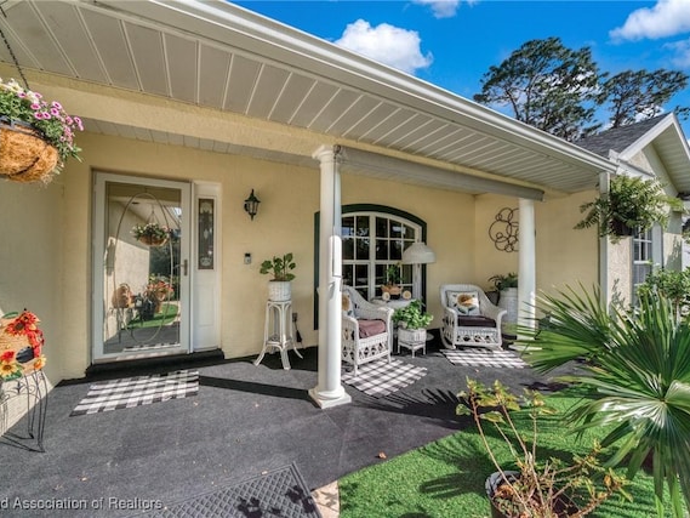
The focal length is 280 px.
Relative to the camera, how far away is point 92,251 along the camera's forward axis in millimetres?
3167

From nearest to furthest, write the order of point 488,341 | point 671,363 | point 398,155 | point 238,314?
point 671,363, point 398,155, point 238,314, point 488,341

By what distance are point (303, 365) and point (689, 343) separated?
3287 mm

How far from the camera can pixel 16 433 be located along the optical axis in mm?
2104

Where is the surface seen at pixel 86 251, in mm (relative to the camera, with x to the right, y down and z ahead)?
(-2929, -82, 3048)

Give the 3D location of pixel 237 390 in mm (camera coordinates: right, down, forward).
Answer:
(-1156, 1387, 2950)

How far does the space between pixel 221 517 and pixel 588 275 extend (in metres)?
5.53

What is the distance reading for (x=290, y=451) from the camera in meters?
2.06

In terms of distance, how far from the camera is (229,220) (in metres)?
3.76

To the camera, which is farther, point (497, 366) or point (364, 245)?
point (364, 245)

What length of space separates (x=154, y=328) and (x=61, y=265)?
1204 mm

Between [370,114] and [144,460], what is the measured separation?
306cm

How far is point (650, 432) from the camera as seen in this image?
1051 mm

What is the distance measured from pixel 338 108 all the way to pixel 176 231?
270cm

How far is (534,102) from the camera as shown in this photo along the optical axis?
44.0ft

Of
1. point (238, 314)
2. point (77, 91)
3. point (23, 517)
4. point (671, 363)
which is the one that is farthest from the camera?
point (238, 314)

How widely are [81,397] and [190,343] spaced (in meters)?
1.17

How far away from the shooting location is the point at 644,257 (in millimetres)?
5653

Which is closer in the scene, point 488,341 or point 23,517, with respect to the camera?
point 23,517

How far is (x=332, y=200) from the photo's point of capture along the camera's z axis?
272cm

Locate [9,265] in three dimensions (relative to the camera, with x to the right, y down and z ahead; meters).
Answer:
(-2.71, 0.05, 2.14)

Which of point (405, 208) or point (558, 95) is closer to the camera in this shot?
point (405, 208)

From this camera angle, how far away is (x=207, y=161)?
3.64 metres
